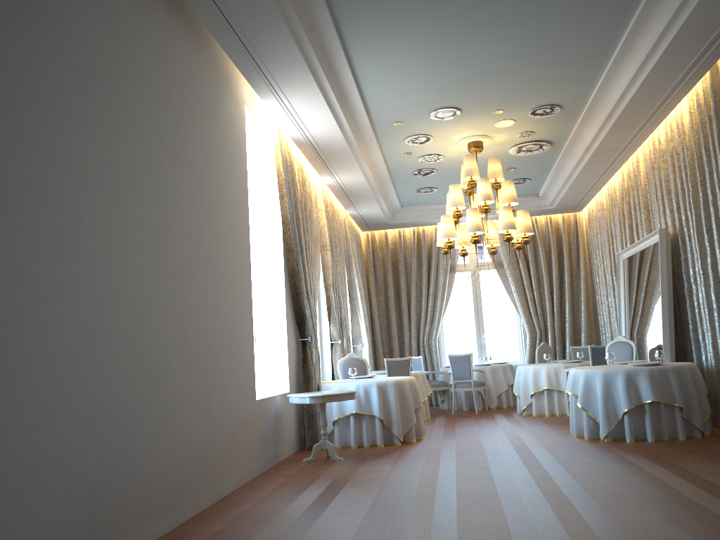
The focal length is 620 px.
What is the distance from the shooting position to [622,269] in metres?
10.5

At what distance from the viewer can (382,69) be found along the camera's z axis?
698cm

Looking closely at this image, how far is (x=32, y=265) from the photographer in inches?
127

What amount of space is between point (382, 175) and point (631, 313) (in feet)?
15.4

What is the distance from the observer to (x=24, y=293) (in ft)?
10.3

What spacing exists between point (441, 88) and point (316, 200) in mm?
3144

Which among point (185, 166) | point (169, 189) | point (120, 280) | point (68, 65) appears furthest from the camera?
point (185, 166)

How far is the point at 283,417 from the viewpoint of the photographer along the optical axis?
759 centimetres

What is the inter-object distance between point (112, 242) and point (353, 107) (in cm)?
452

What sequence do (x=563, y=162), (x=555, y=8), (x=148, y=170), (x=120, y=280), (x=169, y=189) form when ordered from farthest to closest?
1. (x=563, y=162)
2. (x=555, y=8)
3. (x=169, y=189)
4. (x=148, y=170)
5. (x=120, y=280)

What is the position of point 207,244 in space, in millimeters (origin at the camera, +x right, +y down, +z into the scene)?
(-1371, -231, 5615)

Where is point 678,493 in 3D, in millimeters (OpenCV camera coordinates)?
(2358, 1656, 4612)

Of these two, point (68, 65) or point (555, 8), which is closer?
point (68, 65)

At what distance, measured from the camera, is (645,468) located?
5.59m

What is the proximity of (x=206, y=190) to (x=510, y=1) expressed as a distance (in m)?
3.31

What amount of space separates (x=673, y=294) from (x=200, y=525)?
7.21 metres

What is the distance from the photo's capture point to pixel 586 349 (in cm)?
1231

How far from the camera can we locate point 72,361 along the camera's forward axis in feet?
11.5

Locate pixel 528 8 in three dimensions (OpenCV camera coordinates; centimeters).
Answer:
(160, -248, 591)

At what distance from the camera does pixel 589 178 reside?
1118 centimetres

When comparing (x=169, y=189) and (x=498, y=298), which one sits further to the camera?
(x=498, y=298)

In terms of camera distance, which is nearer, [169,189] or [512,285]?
[169,189]

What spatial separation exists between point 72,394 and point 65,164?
4.29 feet
